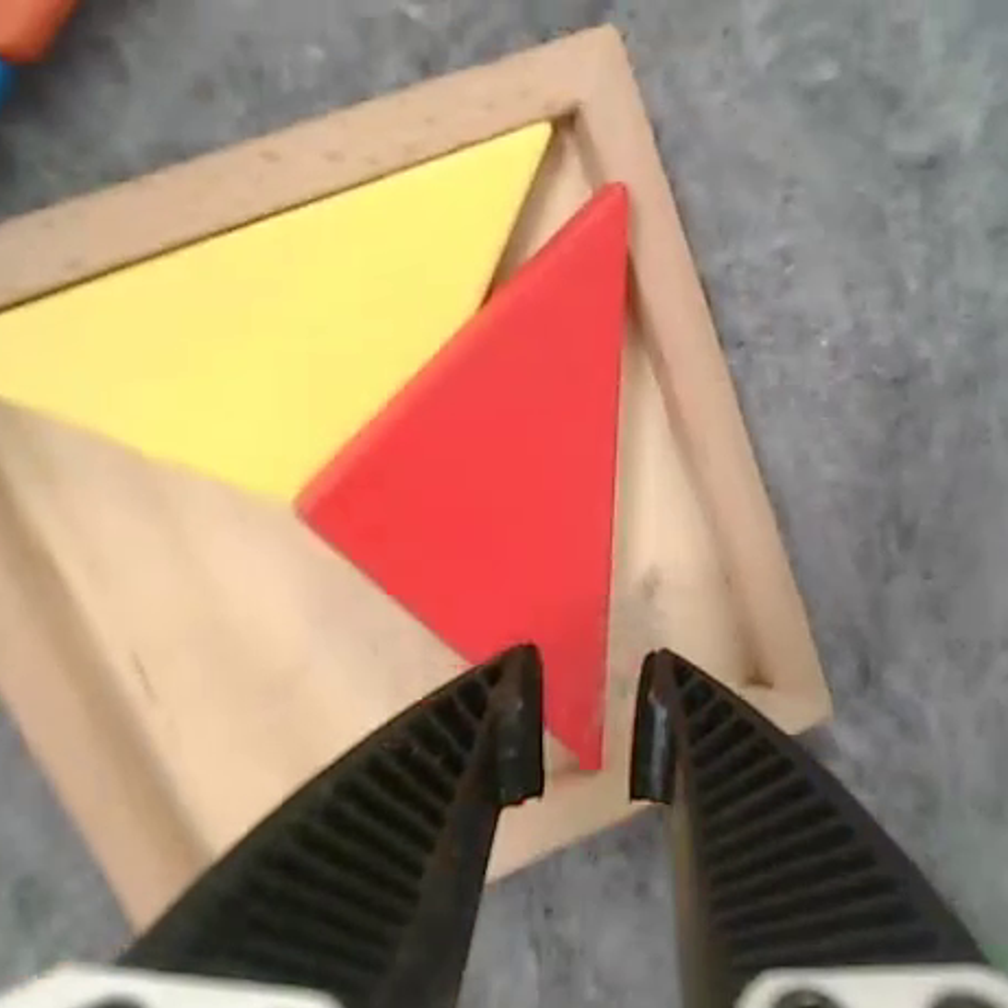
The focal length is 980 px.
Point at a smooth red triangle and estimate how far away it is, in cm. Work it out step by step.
Location: (499, 482)
Edges: (329, 461), (617, 477)
Size in pixels = sqrt((617 - 329)**2 + (477 - 461)**2) = 288 px
True size ~ 4.6 cm
Distance from the camera = focal length * true size / size in pixels = 980 * 4.6 / 288 = 15.7 cm
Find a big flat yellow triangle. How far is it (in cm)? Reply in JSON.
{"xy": [267, 326], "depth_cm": 14.4}
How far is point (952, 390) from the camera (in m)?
0.189
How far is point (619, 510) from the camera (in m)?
0.172
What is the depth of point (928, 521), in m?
0.192
